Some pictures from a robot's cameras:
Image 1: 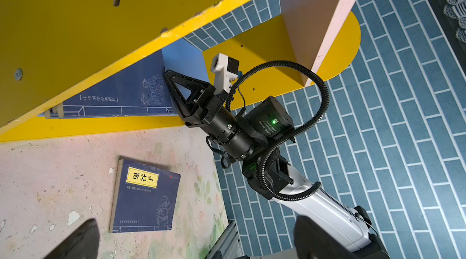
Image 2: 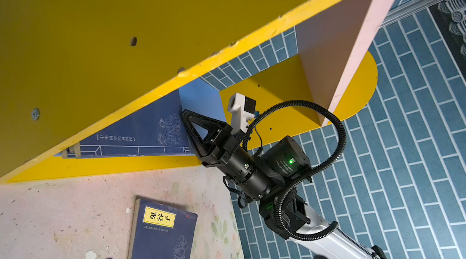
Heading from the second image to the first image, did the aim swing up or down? Down.
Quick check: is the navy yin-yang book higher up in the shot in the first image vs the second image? Yes.
